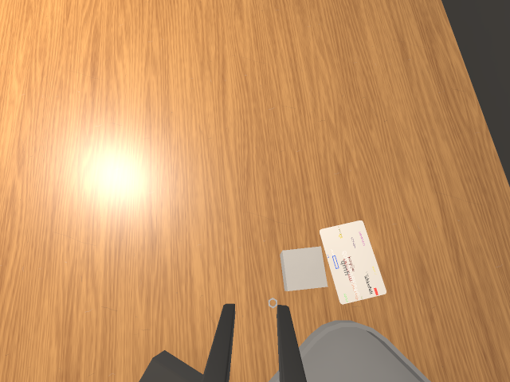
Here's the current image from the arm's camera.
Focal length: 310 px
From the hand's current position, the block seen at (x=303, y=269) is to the right.
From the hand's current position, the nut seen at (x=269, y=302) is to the right.
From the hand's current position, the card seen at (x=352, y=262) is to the right.
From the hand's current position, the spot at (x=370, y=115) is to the right.
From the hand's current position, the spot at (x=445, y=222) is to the right.
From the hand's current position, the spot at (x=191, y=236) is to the left.
